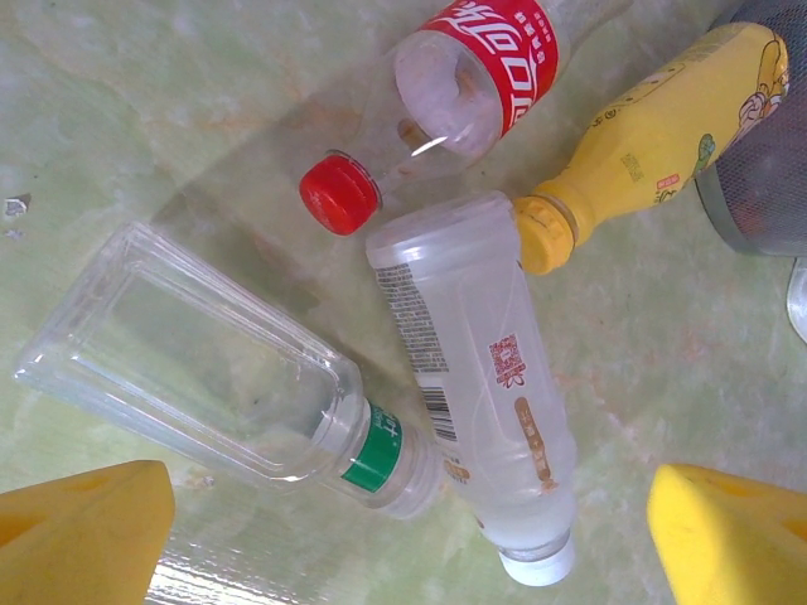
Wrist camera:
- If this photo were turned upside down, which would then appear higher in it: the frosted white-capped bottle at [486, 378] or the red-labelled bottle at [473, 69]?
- The frosted white-capped bottle
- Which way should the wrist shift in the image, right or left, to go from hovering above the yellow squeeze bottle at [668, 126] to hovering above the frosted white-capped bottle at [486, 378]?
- Left
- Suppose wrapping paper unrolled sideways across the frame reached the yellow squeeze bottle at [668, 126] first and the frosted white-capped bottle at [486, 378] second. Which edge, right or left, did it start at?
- Right
